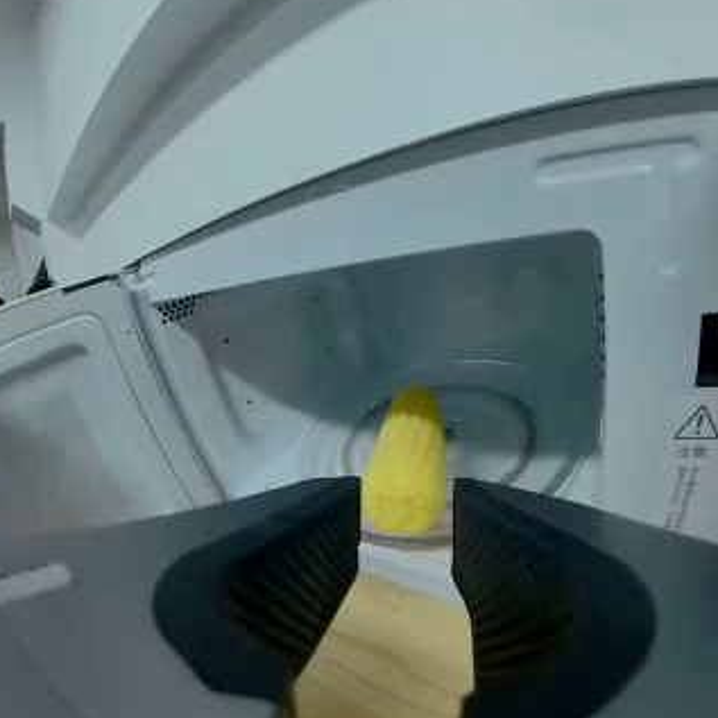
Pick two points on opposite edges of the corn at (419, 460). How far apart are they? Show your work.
Actual span: about 4.9 cm
Edge pixels: (370, 460), (447, 460)
Apparent span = 447 - 370 = 77 px
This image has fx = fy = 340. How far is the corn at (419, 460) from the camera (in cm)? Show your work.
Depth = focal length * actual span / apparent span = 340 * 4.9 / 77 = 21.6 cm
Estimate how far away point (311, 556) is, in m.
0.074
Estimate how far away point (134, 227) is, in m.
1.041
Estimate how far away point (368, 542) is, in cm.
20.1
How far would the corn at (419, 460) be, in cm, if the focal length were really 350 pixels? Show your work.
Depth = focal length * actual span / apparent span = 350 * 4.9 / 77 = 22.3 cm
